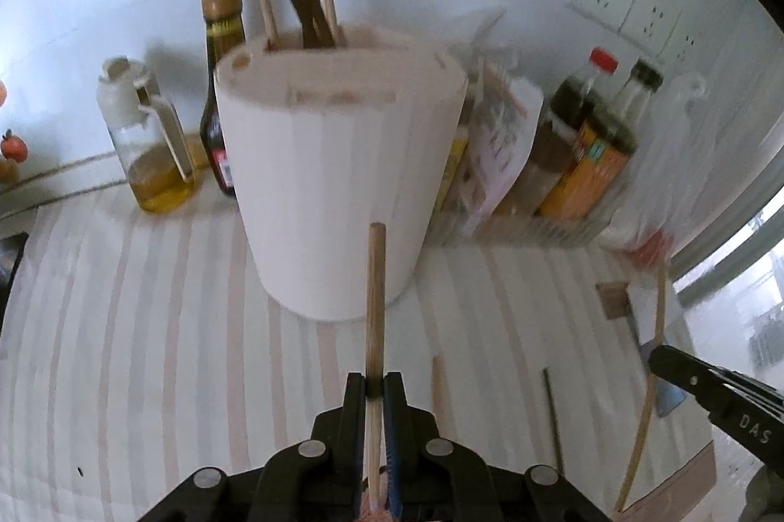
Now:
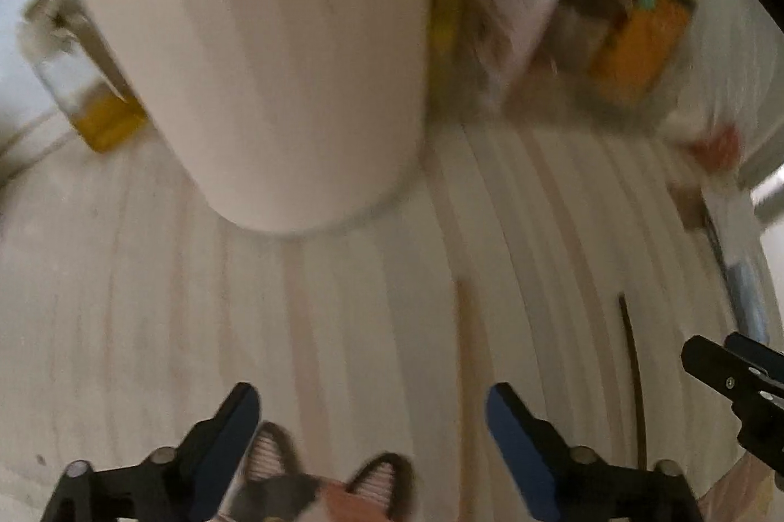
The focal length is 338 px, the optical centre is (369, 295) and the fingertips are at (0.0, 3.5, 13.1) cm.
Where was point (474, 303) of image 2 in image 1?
[442, 373]
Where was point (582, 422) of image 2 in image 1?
[514, 457]
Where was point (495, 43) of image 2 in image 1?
[475, 189]
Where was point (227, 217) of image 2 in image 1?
[277, 299]
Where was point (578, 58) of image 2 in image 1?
[533, 200]
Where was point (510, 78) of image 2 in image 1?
[481, 218]
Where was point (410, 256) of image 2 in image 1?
[403, 340]
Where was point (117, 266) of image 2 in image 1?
[174, 317]
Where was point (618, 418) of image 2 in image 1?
[540, 456]
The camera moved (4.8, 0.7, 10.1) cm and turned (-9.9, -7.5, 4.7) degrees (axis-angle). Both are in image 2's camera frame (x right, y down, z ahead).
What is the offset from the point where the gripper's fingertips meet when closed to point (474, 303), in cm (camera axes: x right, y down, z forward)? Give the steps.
Same point in image 1: (442, 373)
Lens distortion: too large to triangulate
Estimated depth ≈ 19.4 cm
Right of the camera ≈ 6.2 cm
Down from the camera ≈ 0.5 cm
Offset = (right, down, depth) − fingertips = (6.2, 0.5, 19.4) − (0.0, 3.5, 13.1) = (6.2, -3.0, 6.3) cm
Between the fingers? no
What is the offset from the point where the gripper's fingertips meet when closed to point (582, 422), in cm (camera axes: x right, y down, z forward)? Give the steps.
Same point in image 1: (514, 457)
Lens distortion: too large to triangulate
Estimated depth ≈ 17.2 cm
Right of the camera ≈ 13.5 cm
Down from the camera ≈ 8.0 cm
Offset = (right, down, depth) − fingertips = (13.5, 8.0, 17.2) − (0.0, 3.5, 13.1) = (13.5, 4.5, 4.1) cm
Between the fingers? no
